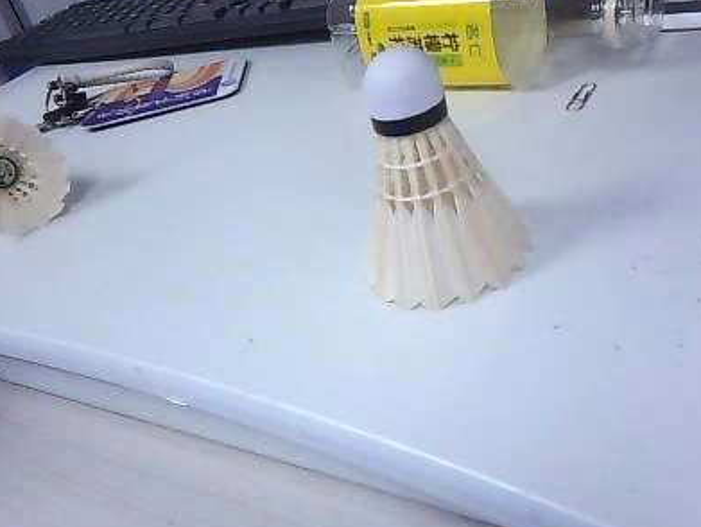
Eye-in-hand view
What's the depth to point (321,499)?
=> 30.3 cm
Give me the depth of point (427,327).
=> 28.1 cm
Depth check: which is nearer the camera, point (106,65) or point (61,149)?
=> point (61,149)
Depth order question: does point (262,395) come after point (644,526) going away from the camera? Reply YES or NO.
=> YES
the depth at point (696,128)?
=> 34.0 cm
Point (427,327) is how far from point (696,128)?
=> 15.3 cm
how far is it point (262,395) to point (61,149)
=> 33.6 cm
